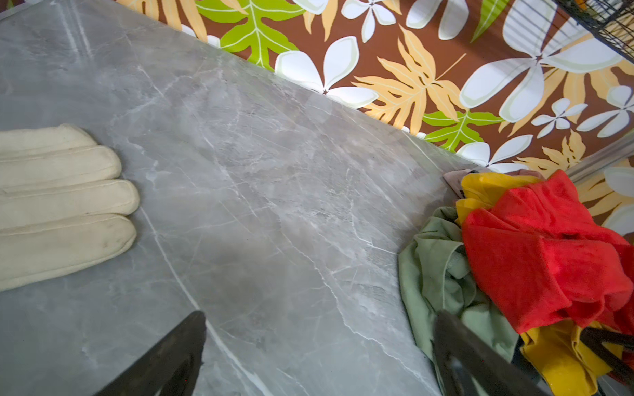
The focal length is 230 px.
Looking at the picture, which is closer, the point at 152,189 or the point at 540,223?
the point at 152,189

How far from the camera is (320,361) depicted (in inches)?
8.63

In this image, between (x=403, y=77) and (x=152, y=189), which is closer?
(x=152, y=189)

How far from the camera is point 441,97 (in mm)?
508

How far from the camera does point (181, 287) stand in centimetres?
20.7

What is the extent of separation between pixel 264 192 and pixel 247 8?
332 millimetres

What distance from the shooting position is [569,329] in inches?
9.93

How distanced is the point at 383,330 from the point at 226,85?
398 mm

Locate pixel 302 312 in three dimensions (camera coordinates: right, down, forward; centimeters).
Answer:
(-1.5, 10.9, 23.6)

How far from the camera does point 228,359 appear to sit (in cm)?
19.4

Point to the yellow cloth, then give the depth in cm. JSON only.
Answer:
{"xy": [560, 361], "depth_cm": 25.0}

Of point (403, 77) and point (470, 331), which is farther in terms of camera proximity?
point (403, 77)

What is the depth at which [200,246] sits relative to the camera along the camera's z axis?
23.1cm

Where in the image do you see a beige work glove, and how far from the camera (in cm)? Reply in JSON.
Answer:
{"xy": [59, 205], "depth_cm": 19.3}

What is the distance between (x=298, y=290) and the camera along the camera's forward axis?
0.25 m

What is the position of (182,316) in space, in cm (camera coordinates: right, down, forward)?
(-11.3, 9.4, 19.7)

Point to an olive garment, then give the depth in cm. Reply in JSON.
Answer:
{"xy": [435, 269], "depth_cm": 27.3}

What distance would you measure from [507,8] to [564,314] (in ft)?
1.46

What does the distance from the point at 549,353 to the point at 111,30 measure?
0.69 meters

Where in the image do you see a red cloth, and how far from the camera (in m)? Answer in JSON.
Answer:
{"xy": [546, 269], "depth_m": 0.215}

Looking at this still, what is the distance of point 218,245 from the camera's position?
0.781ft
